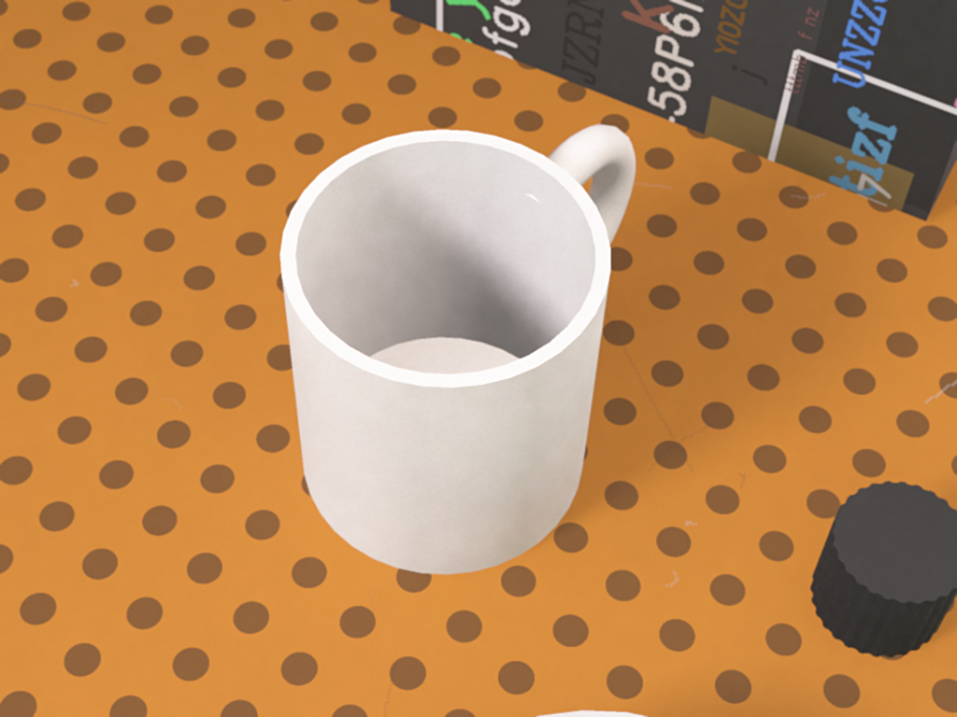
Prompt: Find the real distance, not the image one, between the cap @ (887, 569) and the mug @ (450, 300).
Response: 12.2 centimeters

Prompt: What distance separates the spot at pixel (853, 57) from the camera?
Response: 43.0 centimeters

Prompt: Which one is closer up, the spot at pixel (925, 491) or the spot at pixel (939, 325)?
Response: the spot at pixel (925, 491)

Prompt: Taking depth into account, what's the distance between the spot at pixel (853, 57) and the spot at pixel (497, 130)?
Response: 10.1 centimeters

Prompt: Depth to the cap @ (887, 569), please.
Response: 36.9 centimeters

